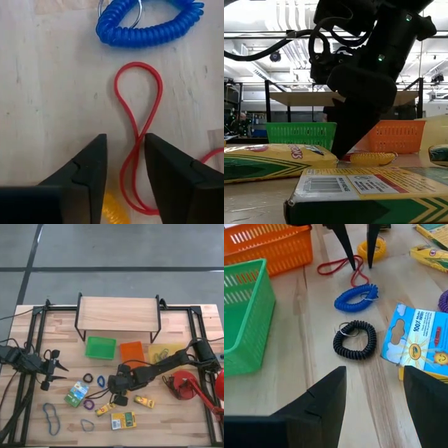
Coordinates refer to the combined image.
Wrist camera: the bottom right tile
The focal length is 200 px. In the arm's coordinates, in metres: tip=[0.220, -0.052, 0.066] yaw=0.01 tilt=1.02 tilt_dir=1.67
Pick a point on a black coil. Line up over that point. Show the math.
Black coil: at (355, 339)
Where the gripper would land: (383, 418)
Offset right in the picture ≈ -0.025 m
Offset up in the picture ≈ 0.089 m
Picture right, in the arm's axes = (cos(yaw), sin(yaw)) = (cos(0.01), sin(0.01)) = (1.000, 0.010)
Picture up, in the arm's axes = (-sin(yaw), cos(yaw)) = (-0.010, 1.000)
Move = offset right × picture right + offset up × picture up = -0.025 × (1.000, 0.010) + 0.089 × (-0.010, 1.000) = (-0.026, 0.089) m
Target = tip + move = (0.220, -0.052) + (-0.026, 0.089) = (0.194, 0.037) m
Distance to move = √((-0.026)² + 0.089²) = 0.093 m
Lined up already (within 0.02 m)? 0.093 ≥ 0.02, so no
